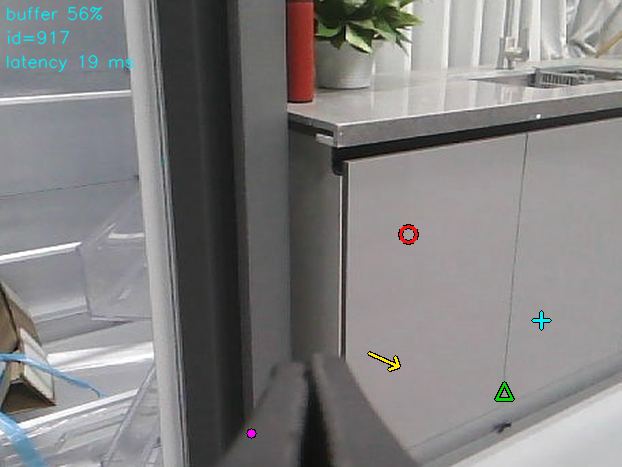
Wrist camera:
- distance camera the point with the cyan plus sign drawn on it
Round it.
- 1.7 m.
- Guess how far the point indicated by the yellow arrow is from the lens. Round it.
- 1.4 m.
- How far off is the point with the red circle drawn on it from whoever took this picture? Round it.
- 1.3 m.
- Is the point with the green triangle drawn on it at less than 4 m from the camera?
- Yes.
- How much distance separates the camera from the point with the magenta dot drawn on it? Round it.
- 0.1 m.
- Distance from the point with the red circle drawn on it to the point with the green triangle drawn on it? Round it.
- 0.6 m.
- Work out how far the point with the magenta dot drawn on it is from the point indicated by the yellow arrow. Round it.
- 1.3 m.
